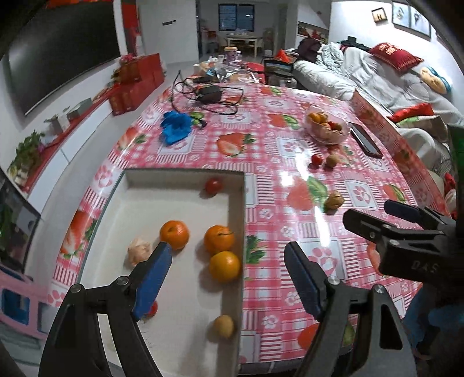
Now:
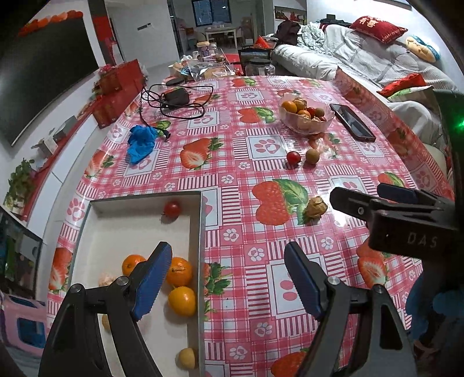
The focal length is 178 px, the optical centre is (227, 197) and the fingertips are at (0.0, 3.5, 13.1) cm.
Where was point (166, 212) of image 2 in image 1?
[207, 187]
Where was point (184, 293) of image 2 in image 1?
[228, 256]
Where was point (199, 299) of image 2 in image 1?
[244, 264]
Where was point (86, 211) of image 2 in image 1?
[118, 179]
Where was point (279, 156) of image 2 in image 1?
[303, 157]
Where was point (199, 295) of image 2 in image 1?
[244, 259]
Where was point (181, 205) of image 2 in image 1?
[222, 183]
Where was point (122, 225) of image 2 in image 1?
[157, 195]
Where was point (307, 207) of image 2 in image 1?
[328, 199]
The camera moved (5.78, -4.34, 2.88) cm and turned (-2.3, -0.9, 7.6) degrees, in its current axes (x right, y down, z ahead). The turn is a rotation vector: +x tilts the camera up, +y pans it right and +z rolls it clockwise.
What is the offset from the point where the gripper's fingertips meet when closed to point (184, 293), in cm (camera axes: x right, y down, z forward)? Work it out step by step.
Match in image 1: (228, 256)
Lens distortion: too large to triangulate
Estimated depth ≈ 16.2 cm
Right of the camera ≈ -4.4 cm
Down from the camera ≈ 9.8 cm
Offset = (right, down, depth) - fingertips = (-4.4, 9.8, 16.2) - (0.0, 3.5, 13.1) = (-4.4, 6.3, 3.1) cm
Between the fingers? no
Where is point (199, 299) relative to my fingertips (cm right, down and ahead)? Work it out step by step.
Match in image 1: (244, 264)
Lens distortion: too large to triangulate
Estimated depth ≈ 16.0 cm
Right of the camera ≈ -2.9 cm
Down from the camera ≈ 10.4 cm
Offset = (right, down, depth) - fingertips = (-2.9, 10.4, 16.0) - (0.0, 3.5, 13.1) = (-2.9, 6.9, 2.9) cm
Between the fingers? no
